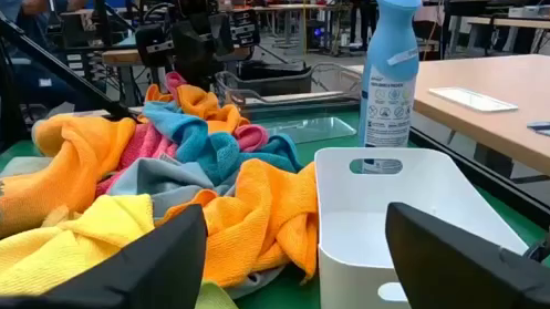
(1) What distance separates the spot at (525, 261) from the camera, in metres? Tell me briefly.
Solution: Somewhere near 0.069 metres.
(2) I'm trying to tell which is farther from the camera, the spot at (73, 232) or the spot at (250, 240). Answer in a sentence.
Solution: It's the spot at (250, 240).
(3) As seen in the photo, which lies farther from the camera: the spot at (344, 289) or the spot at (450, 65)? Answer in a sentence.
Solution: The spot at (450, 65) is further away.
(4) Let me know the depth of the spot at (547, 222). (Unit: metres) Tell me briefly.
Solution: About 0.398 metres.
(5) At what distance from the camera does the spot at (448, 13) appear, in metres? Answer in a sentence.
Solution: That's 4.167 metres.
